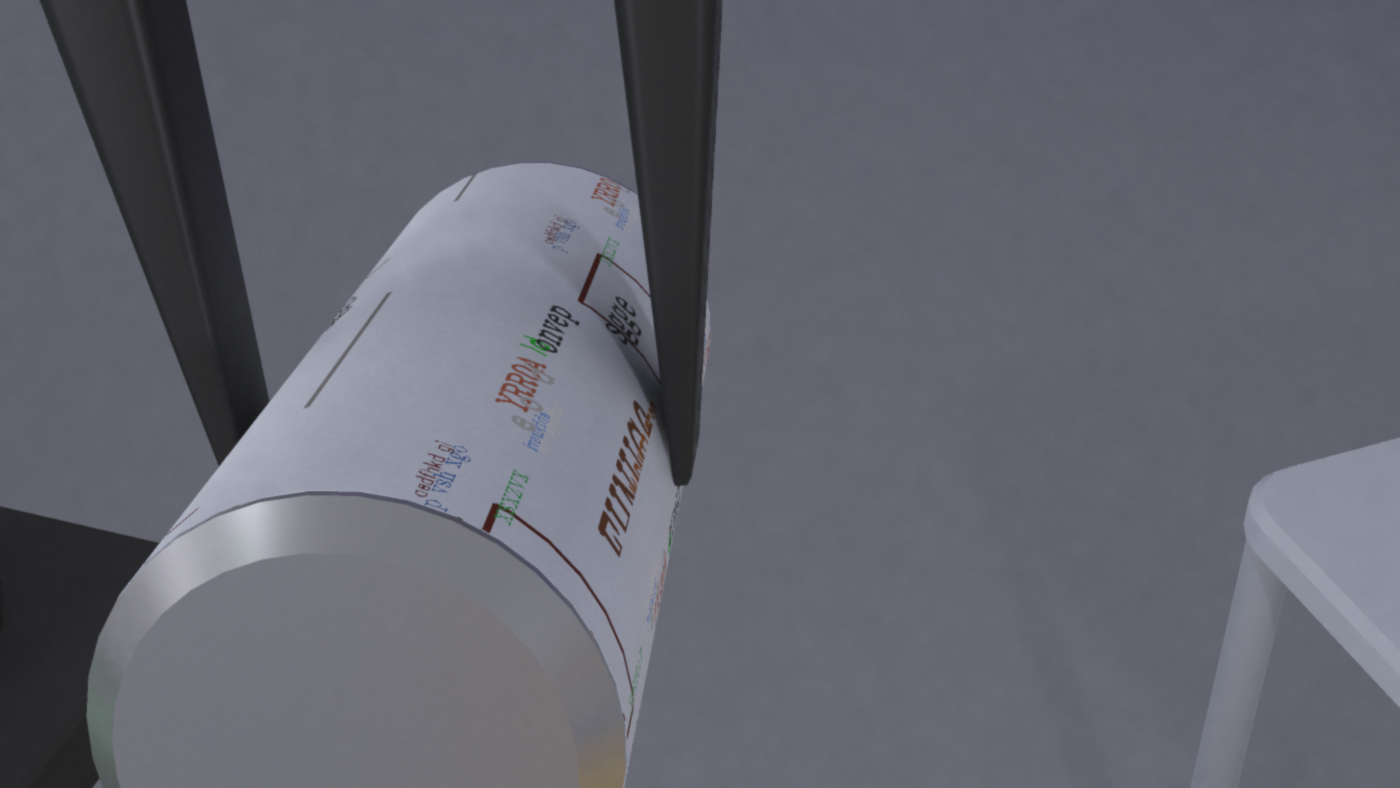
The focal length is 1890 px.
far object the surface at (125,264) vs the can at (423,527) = The surface at (125,264)
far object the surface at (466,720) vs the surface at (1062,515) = The surface at (1062,515)
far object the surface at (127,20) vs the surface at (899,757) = The surface at (899,757)
